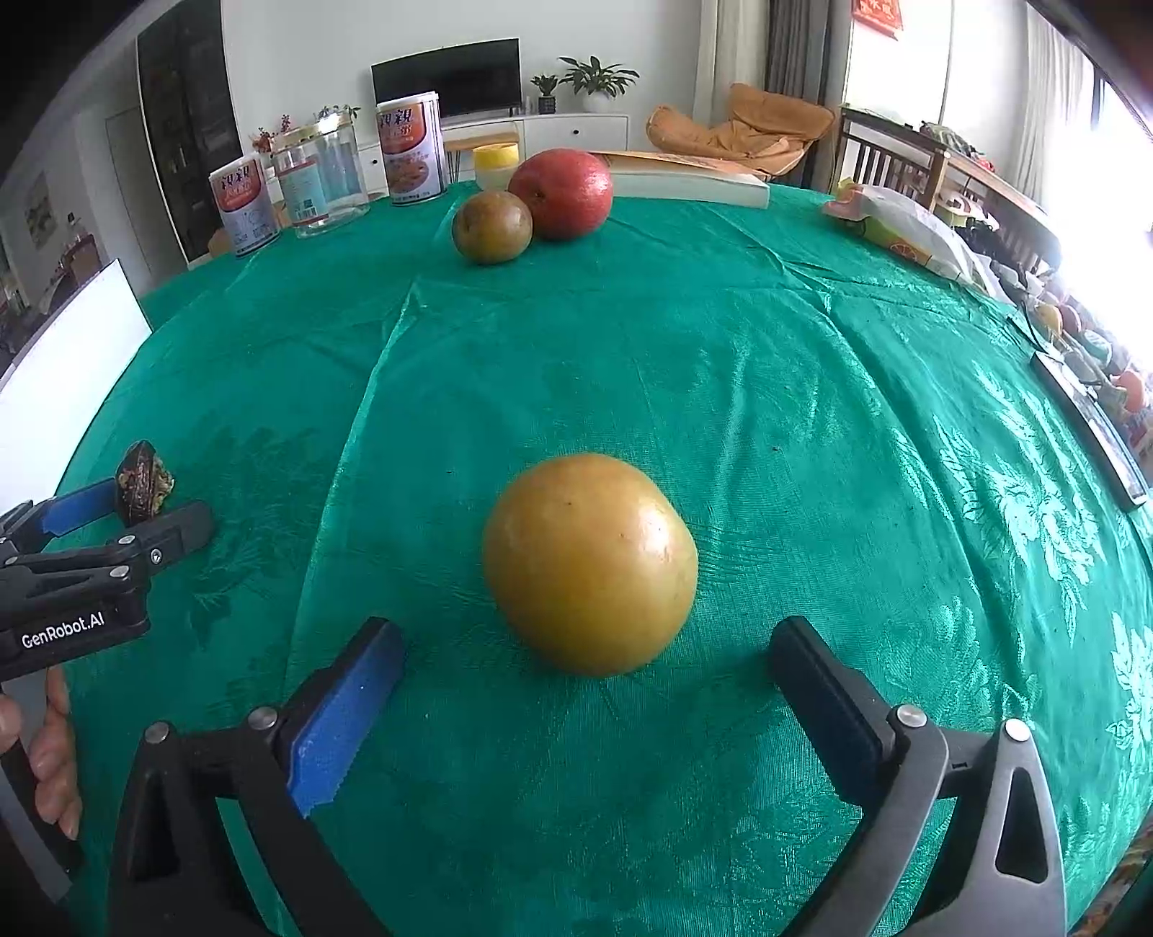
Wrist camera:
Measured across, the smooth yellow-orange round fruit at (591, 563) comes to 40 millimeters.
